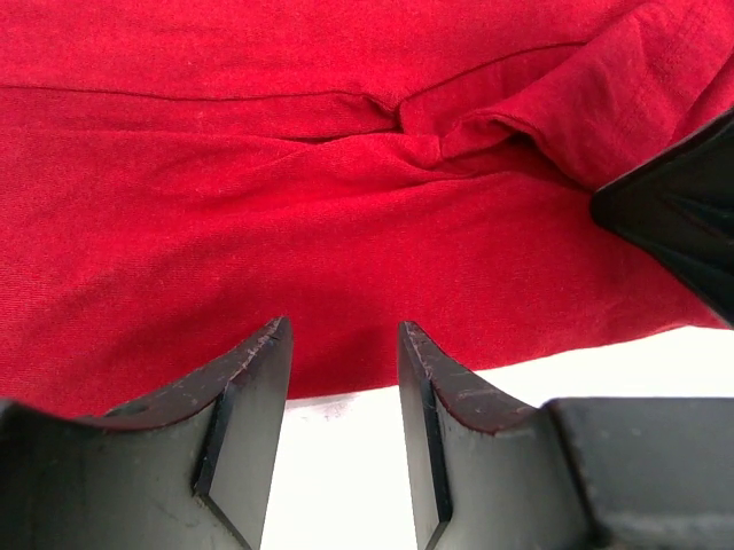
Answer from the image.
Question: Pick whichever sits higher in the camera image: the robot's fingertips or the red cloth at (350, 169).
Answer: The red cloth at (350, 169).

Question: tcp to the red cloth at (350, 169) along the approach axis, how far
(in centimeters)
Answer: About 6.0 centimeters.

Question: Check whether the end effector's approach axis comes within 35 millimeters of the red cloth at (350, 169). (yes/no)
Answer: Yes.

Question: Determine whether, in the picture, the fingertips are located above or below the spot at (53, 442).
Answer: Above.

